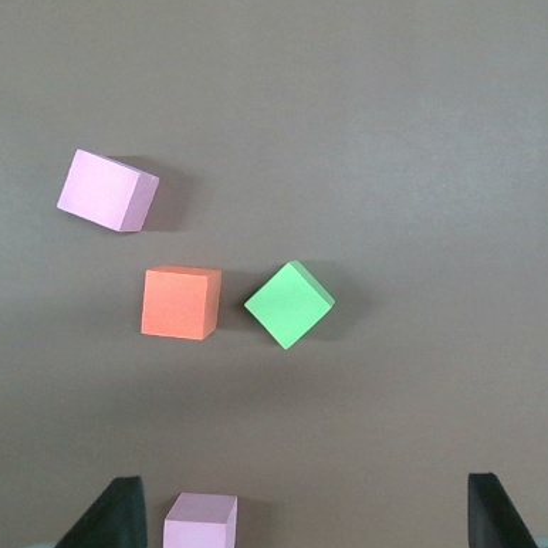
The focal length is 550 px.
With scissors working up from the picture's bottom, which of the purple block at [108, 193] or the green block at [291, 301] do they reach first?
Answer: the green block
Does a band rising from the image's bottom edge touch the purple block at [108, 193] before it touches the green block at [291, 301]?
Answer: no
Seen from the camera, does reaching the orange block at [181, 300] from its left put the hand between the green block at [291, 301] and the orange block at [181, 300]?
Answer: no
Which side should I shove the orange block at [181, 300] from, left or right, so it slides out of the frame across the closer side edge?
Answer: right
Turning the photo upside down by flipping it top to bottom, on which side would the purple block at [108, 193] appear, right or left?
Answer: left
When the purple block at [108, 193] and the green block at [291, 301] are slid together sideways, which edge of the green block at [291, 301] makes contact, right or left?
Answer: left
